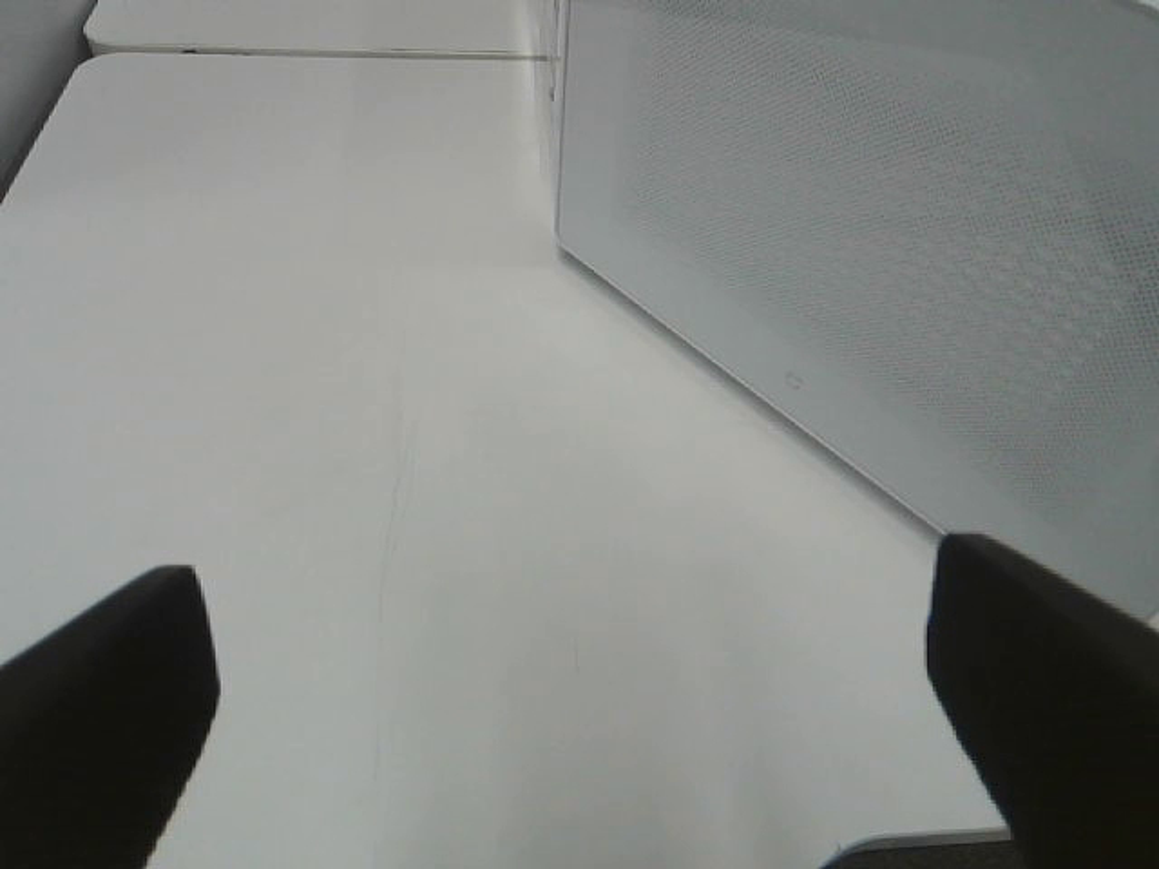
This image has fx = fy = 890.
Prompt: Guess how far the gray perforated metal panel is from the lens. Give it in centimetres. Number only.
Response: 35.0

